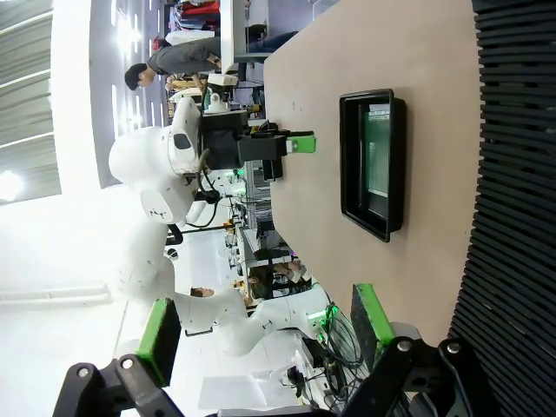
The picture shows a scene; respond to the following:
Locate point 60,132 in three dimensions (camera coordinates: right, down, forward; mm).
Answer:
(-2933, -1106, 3411)

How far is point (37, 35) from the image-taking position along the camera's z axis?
2938mm

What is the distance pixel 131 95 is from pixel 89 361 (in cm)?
475.6

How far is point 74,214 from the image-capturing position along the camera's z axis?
3.761 meters

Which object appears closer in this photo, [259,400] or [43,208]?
[259,400]

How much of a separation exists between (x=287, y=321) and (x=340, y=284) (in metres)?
0.475

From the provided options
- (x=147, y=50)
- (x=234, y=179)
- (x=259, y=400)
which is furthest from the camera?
(x=147, y=50)

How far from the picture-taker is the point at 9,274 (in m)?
3.612

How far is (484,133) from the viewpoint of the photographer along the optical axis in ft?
0.721

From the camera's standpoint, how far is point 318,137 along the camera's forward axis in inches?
24.89

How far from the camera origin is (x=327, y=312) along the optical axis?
3.329ft

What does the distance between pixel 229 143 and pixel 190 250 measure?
97.59 inches

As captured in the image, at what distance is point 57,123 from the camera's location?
3363 mm

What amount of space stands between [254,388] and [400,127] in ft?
4.123

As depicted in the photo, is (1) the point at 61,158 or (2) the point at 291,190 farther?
(1) the point at 61,158

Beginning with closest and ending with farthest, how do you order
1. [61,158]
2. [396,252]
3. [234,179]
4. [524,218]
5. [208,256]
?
[524,218]
[396,252]
[208,256]
[234,179]
[61,158]

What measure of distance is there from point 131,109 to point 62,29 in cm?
249.0

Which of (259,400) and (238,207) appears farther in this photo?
(238,207)

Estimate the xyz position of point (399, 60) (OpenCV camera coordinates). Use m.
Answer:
(0.150, -0.193, 0.341)

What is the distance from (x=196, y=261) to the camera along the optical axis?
8.818 ft

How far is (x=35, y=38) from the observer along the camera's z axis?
2.940 metres

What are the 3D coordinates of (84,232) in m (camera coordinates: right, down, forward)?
(-2.743, 0.246, 3.861)

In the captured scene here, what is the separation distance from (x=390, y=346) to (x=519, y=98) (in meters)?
0.213
